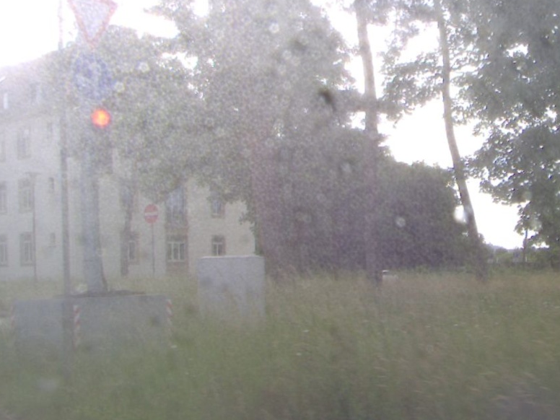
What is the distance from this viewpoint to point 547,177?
18241 mm

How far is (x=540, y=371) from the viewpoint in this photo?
4.29m

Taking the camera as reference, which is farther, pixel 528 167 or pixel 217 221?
pixel 217 221

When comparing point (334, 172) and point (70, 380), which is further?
point (334, 172)

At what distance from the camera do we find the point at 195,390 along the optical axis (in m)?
5.99

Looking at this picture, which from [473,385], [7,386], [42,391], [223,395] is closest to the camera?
[473,385]

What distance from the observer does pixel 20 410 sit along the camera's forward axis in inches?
288

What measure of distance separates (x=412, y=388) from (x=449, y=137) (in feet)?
101

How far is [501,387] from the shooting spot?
4115 millimetres

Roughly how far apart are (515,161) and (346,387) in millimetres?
14472

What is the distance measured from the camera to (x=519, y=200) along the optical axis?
61.7ft

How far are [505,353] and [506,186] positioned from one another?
14.8m

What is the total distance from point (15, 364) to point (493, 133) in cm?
1486

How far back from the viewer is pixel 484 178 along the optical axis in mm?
19312

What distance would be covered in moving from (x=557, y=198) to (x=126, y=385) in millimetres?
15549

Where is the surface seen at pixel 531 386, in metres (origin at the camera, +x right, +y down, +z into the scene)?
(1.44, 0.97, 3.84)

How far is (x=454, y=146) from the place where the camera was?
111ft

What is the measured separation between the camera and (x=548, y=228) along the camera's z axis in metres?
19.9

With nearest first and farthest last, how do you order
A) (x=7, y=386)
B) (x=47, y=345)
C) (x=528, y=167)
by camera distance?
(x=7, y=386)
(x=47, y=345)
(x=528, y=167)

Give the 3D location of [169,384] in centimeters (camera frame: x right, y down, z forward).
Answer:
(-94, 147, 633)

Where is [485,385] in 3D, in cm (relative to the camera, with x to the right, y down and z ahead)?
(128, 106, 424)

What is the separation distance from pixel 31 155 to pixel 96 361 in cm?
4705
